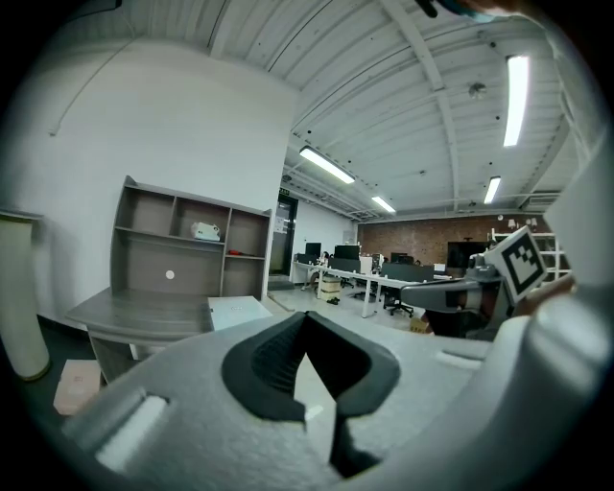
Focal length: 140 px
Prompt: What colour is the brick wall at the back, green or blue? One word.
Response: Brown

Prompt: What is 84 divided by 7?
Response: 84 divided by 7 is 12.

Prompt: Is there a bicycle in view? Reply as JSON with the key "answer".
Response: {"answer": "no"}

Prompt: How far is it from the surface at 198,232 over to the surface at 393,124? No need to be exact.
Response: Roughly 249 cm.

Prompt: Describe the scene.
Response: A fisheye view shows an office with white walls, a ribbed ceiling and long lights. Dark gripper jaws fill the lower middle, with a grey desk and shelf unit on the left. Further back are white desks with monitors and chairs.

